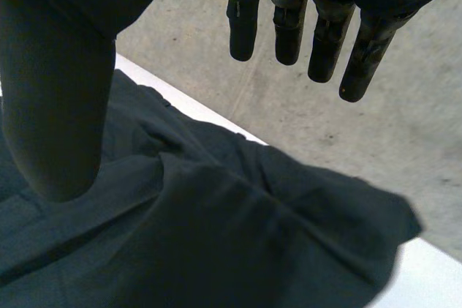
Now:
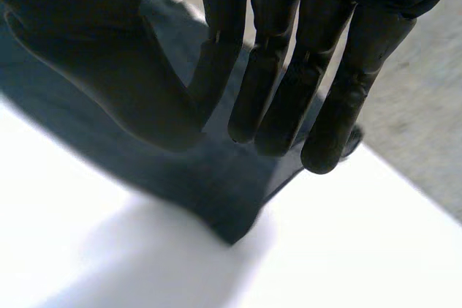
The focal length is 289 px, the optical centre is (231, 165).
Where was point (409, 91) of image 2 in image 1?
[313, 110]
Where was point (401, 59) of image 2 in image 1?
[299, 79]
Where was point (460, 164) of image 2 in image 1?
[376, 175]
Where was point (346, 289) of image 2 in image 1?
out of view
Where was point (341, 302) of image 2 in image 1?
out of view
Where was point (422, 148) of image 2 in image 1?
[339, 165]
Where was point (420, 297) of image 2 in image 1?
out of view
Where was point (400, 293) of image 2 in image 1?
out of view
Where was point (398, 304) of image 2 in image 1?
out of view
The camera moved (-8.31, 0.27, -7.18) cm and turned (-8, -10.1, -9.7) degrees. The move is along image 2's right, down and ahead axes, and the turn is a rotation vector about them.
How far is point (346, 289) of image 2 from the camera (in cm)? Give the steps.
In image 1: out of view, so can't triangulate
Depth by eye ~ 23.6 cm
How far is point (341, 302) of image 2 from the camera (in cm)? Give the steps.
In image 1: out of view, so can't triangulate
Depth by eye ~ 22.3 cm
